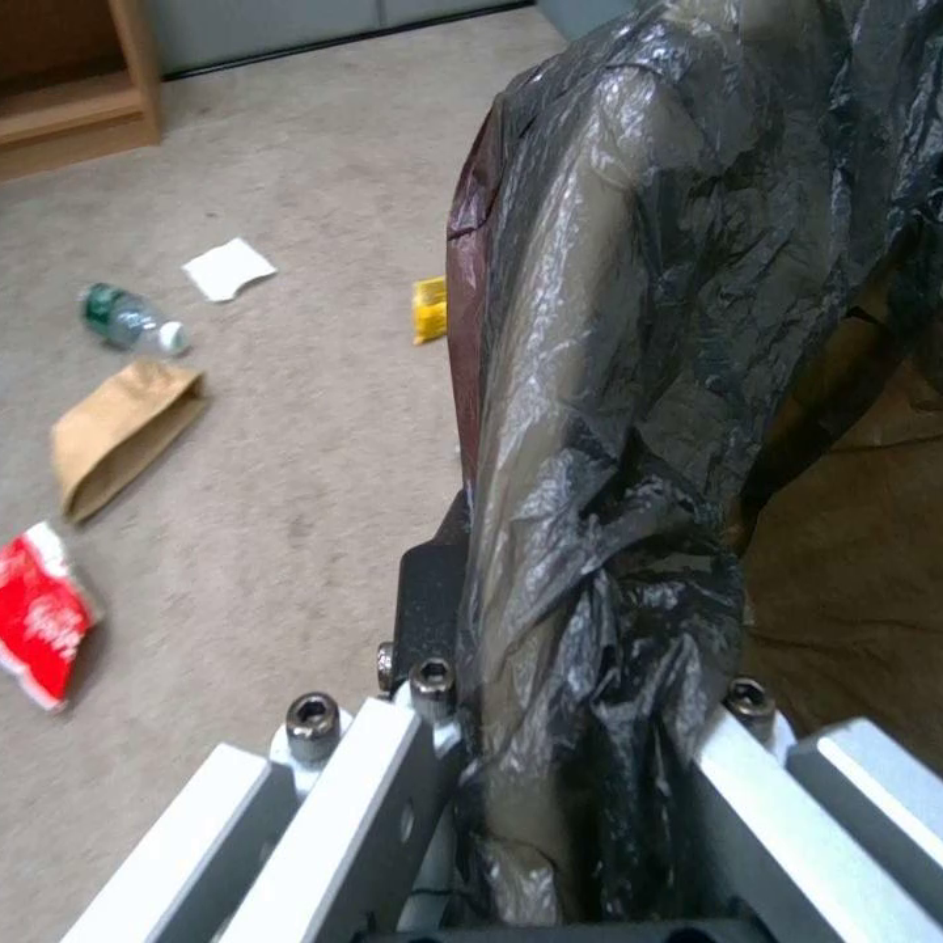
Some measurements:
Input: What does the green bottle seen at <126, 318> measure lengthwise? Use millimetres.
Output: about 163 mm
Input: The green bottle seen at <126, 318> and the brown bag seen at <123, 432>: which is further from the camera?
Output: the green bottle
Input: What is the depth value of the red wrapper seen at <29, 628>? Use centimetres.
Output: about 59.9 cm
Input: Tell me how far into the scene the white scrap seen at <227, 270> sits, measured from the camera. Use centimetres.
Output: about 98.0 cm
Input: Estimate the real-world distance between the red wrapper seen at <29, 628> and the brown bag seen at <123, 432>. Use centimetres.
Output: about 18.5 cm
